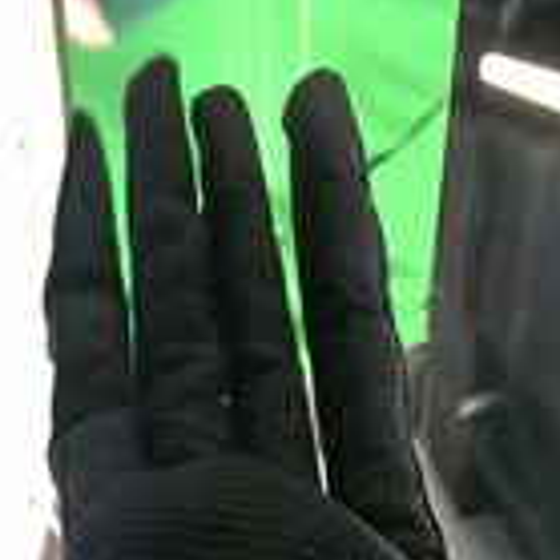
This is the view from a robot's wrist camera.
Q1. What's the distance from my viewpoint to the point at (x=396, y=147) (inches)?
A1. Roughly 53.0 in from the viewpoint.

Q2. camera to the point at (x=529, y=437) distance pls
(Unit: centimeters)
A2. Maybe 209.3 cm.

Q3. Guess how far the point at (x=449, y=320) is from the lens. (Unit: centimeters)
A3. Depth: 229.4 cm.

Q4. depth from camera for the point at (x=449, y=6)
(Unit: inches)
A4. Roughly 52.1 in from the viewpoint.

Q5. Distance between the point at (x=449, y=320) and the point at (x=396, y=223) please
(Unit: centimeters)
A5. Straight line: 104.7 cm.

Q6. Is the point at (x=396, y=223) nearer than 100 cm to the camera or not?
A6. no

